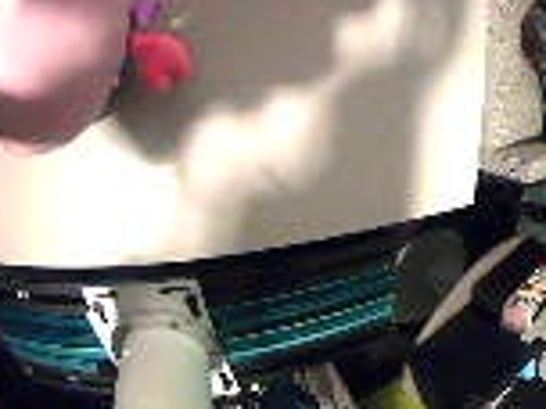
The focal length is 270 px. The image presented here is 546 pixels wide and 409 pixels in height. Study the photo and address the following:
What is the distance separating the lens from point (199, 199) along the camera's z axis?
0.219 metres

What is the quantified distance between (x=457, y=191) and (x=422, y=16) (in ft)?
0.667

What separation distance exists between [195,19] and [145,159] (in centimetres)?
10.5

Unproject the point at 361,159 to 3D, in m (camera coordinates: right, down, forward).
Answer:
(0.076, -0.039, 0.228)

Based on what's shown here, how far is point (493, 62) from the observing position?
1.687 feet

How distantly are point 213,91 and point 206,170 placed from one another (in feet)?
0.190

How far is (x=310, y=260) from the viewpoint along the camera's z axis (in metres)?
0.309

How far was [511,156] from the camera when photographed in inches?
22.17

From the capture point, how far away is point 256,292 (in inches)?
12.22

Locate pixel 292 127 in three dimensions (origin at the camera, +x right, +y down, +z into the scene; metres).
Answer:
(0.014, -0.060, 0.209)

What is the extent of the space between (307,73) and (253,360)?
340 mm

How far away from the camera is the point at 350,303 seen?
13.36 inches

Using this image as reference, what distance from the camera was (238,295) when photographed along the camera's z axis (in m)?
0.308

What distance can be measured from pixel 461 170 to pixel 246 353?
13.63 inches

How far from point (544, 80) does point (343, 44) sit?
3.229ft

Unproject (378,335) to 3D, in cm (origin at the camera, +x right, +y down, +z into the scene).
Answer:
(14.3, 20.5, 37.4)

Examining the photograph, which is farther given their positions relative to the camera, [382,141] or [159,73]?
[382,141]

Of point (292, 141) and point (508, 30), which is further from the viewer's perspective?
point (508, 30)

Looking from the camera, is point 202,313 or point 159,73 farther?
point 202,313

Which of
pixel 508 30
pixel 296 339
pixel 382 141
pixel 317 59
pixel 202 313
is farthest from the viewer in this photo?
pixel 508 30

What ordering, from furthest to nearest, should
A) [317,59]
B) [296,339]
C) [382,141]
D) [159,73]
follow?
[296,339] → [382,141] → [317,59] → [159,73]

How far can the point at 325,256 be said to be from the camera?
12.22 inches

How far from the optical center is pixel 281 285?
12.32 inches
